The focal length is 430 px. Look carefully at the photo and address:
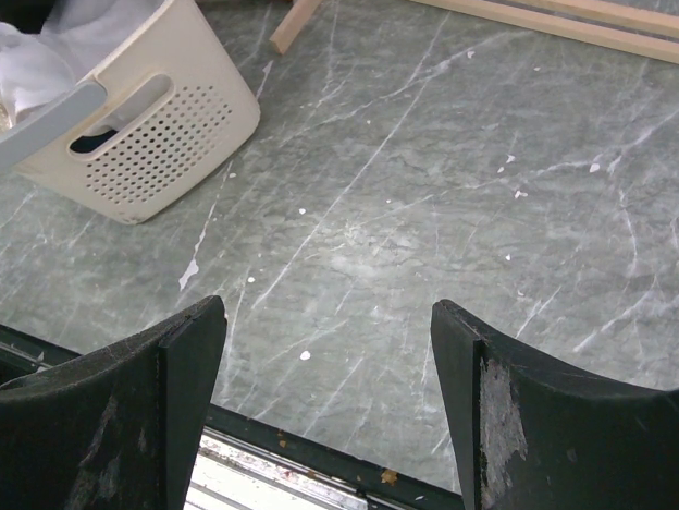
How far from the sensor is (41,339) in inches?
20.95

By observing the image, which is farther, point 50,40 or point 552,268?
point 50,40

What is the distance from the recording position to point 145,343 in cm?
9.9

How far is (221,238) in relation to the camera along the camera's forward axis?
504mm

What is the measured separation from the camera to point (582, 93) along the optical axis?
1.441 feet

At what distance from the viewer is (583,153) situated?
0.418 metres

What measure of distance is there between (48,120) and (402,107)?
35.2 cm

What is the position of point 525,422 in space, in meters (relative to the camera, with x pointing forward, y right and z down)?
(0.073, 0.032, 0.029)

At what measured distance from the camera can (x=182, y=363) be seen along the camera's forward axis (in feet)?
0.361

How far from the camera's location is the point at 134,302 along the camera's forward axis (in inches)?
20.06

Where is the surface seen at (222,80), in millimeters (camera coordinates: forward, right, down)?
(454, -125, -186)

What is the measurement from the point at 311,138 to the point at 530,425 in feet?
1.577

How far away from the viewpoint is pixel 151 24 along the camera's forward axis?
0.358m

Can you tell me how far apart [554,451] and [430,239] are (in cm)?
37.7

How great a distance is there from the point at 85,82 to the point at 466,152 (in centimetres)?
36.3

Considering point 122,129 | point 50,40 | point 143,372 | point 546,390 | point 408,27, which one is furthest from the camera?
point 408,27

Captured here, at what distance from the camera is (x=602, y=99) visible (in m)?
0.431

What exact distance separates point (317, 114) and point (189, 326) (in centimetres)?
45.3

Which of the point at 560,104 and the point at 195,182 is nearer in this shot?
the point at 560,104

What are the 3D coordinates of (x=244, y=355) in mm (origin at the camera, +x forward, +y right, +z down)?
(447, -99, 105)

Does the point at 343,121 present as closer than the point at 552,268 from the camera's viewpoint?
No

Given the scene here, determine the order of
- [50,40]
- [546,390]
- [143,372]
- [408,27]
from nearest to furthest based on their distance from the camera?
[546,390] → [143,372] → [50,40] → [408,27]

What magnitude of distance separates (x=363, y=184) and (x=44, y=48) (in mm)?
362
